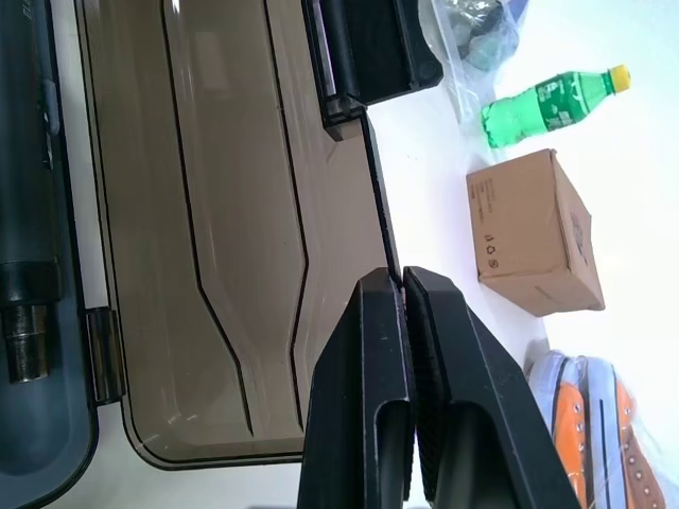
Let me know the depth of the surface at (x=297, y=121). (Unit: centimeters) 11.8
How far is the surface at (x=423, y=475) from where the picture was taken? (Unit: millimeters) 70
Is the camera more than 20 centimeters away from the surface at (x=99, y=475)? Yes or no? no
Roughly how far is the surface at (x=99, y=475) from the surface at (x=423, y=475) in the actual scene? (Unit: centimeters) 9.7
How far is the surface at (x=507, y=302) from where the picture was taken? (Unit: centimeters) 47.4
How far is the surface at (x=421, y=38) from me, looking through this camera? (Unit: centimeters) 9.5
